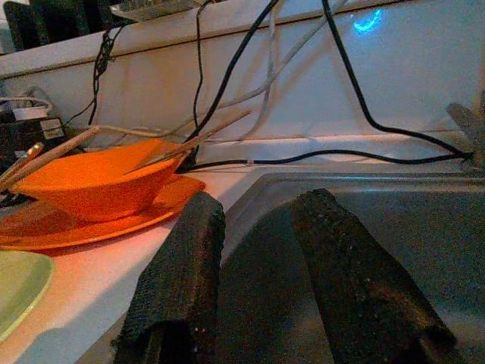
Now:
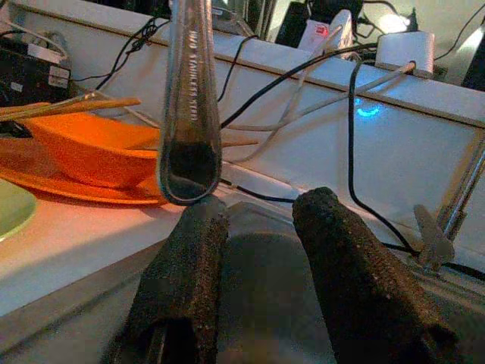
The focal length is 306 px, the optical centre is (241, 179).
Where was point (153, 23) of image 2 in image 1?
[107, 37]
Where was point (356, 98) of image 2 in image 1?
[339, 17]
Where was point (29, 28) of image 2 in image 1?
[11, 95]
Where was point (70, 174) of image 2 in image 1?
[87, 219]
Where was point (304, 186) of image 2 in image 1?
[320, 133]
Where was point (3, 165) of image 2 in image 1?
[27, 234]
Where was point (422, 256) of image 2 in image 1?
[476, 156]
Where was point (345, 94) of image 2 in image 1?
[323, 18]
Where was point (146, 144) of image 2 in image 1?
[147, 159]
